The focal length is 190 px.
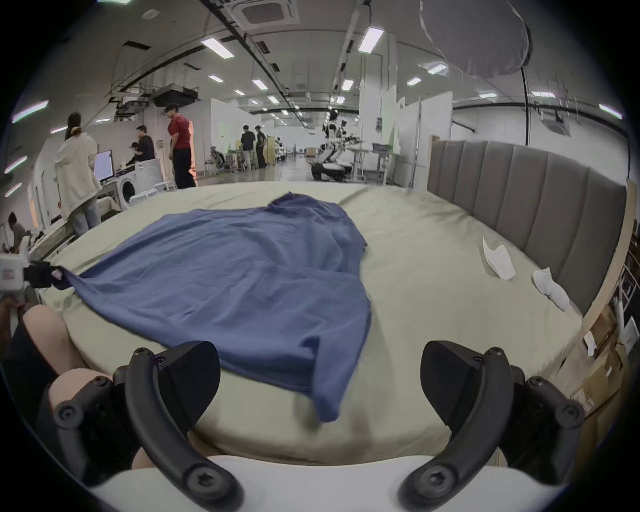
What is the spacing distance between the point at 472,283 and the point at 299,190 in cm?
73.5

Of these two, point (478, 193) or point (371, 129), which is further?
point (371, 129)

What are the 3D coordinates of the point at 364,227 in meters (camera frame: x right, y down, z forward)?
(0.107, -0.069, 0.450)

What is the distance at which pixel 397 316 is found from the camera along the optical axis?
21.2 centimetres

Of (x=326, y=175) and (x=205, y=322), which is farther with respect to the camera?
(x=326, y=175)

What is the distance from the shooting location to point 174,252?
0.309m

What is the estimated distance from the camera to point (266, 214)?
0.485m

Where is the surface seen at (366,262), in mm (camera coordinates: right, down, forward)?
(79, 10, 316)

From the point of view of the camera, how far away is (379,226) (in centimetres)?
46.2

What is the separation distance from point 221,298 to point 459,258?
444 mm

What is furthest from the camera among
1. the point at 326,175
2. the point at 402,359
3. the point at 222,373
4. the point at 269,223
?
the point at 326,175

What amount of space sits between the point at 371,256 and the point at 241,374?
27.3 centimetres

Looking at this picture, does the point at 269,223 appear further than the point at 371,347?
Yes

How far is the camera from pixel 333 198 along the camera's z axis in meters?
0.687

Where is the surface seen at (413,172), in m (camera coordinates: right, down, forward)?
(1.707, -1.525, 2.984)

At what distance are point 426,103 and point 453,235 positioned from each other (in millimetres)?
3259

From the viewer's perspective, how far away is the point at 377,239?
1.295 feet

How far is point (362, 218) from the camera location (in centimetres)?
50.9

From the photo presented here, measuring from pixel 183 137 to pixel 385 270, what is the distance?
3.307 m

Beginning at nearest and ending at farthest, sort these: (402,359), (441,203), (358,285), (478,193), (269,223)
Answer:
(402,359)
(358,285)
(269,223)
(478,193)
(441,203)

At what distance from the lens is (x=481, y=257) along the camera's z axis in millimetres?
339

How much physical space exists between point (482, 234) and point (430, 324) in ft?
1.633

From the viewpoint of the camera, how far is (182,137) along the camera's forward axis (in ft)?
6.497
